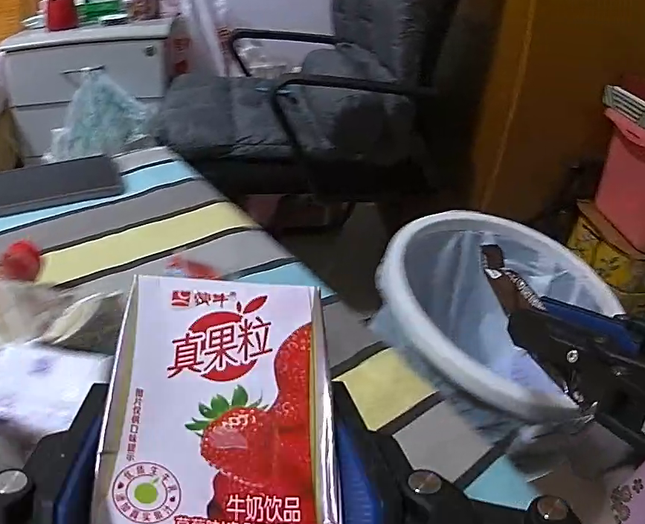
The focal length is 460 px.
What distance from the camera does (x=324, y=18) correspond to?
4.246ft

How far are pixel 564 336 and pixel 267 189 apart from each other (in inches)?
24.14

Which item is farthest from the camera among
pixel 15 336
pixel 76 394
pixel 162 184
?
pixel 162 184

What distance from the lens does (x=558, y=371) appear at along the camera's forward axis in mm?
168

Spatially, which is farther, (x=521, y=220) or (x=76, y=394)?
(x=521, y=220)

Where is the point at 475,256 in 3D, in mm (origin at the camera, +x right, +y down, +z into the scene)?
(163, -6, 466)

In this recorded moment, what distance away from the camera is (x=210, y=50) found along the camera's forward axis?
1.121m

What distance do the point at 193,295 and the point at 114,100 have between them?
93.1 cm

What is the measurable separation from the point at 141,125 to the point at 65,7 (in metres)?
0.349

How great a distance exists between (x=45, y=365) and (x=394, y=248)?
29.0 centimetres

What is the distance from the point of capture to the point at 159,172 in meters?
0.441

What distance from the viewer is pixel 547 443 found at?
28.7 centimetres

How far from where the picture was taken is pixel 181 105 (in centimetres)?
76.1

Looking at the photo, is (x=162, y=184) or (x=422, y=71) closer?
(x=162, y=184)

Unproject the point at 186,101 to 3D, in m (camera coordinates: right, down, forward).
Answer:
(-0.238, -0.297, 0.776)

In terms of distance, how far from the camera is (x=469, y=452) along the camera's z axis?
9.37 inches

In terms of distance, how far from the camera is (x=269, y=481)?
84 millimetres

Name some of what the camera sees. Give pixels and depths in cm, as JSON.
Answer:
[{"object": "strawberry milk carton", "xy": [222, 417], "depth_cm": 9.1}, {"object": "trash bin", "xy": [438, 350], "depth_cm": 29.6}]
